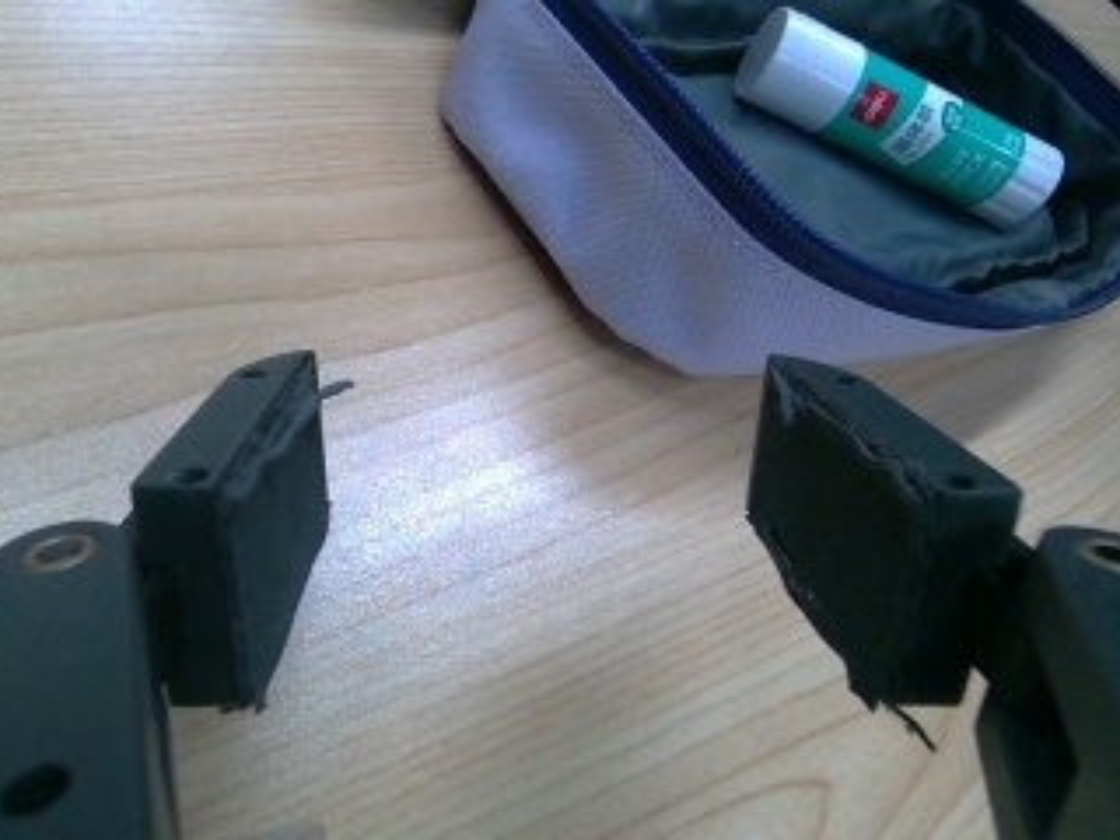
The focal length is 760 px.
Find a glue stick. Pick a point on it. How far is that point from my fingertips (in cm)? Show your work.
Where the fingertips would meet: at (527, 387), depth: about 10.8 cm
Glue stick: at (897, 113), depth: about 21.1 cm
Ahead = object depth - fingertip depth = 21.1 - 10.8 = 10.3 cm
Right of the fingertips: about 10.9 cm
Down from the fingertips: about -8.1 cm
Total distance = sqrt(ahead^2 + right^2 + down^2) = sqrt(10.3^2 + 10.9^2 + (-8.1)^2) = 17.0 cm
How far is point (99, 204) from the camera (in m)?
0.132
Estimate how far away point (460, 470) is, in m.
0.131
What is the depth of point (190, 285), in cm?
13.0
